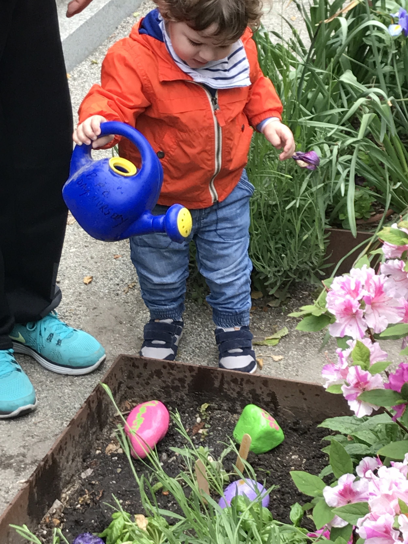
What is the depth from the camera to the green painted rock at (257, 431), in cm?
162.2
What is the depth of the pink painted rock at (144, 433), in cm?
165.9
